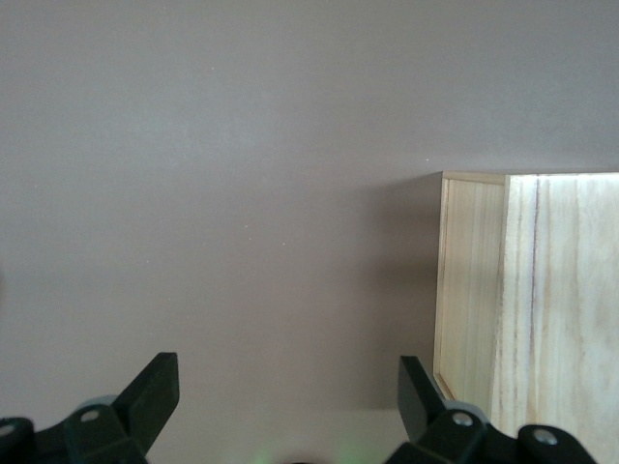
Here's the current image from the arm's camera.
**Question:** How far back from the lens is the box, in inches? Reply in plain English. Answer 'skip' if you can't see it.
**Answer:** Around 15.6in.

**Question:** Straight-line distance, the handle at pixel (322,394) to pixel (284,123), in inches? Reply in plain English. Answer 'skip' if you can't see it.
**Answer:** skip

